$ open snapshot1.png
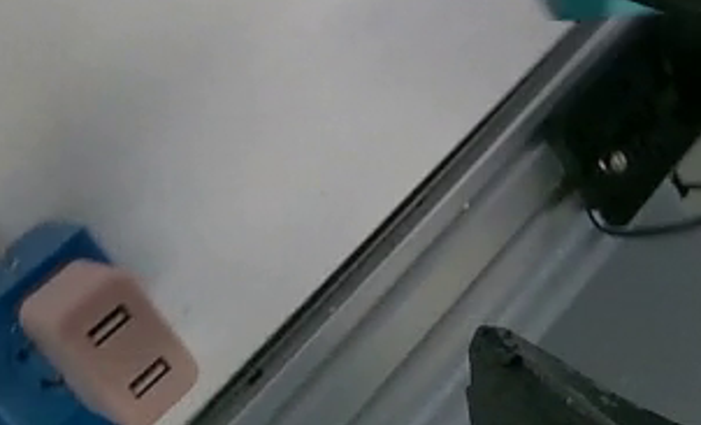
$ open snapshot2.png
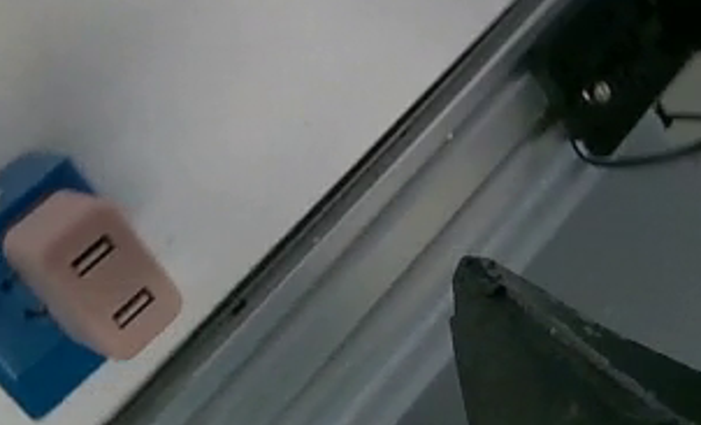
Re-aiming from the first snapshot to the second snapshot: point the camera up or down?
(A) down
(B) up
(A)
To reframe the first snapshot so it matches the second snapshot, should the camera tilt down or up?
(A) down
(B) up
(A)
